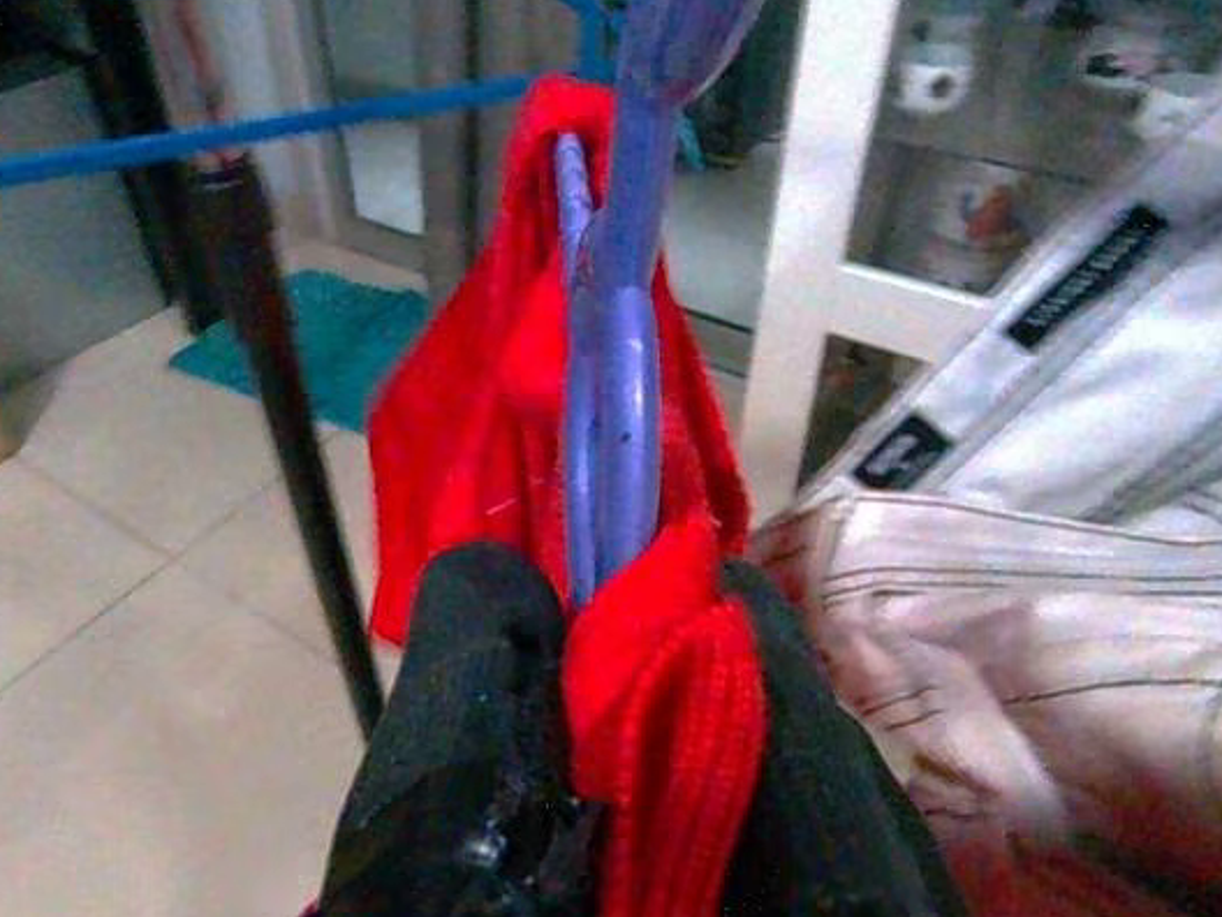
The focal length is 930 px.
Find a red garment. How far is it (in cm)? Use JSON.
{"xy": [663, 677], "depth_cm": 6.2}
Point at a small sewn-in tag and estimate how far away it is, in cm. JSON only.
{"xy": [1119, 251], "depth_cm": 29.9}
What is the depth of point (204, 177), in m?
0.323
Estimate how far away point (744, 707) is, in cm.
6.0
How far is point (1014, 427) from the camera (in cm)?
32.3
